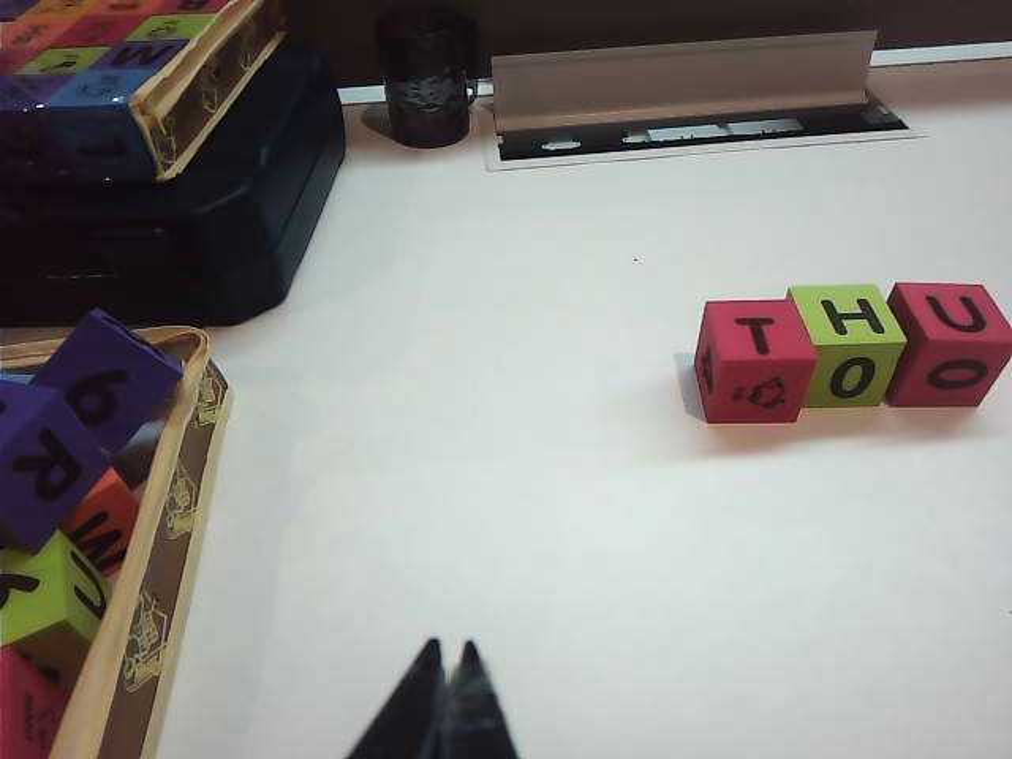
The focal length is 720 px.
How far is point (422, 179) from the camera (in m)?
0.629
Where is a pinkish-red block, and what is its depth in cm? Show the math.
Position in the image: (756, 356)
Edge pixels: (754, 301), (757, 422)
Size in pixels = √((757 − 754)² + (422 − 301)²) = 121 px
Real size ≈ 6.8 cm
Distance = focal length × real size / size in pixels = 720 × 6.8 / 121 = 40.5 cm
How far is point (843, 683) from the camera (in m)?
0.304
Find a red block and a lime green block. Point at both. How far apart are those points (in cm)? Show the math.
Red block: pixel (957, 331), depth ≈ 38.4 cm
Lime green block: pixel (856, 332), depth ≈ 38.9 cm
Gap in the image plane ≈ 5.1 cm
Depth gap = 38.9 − 38.4 = 0.5 cm
Straight-line distance = √(gap in the image plane² + depth gap²) = √(5.1² + 0.5²) = 5.1 cm
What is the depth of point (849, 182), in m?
0.595
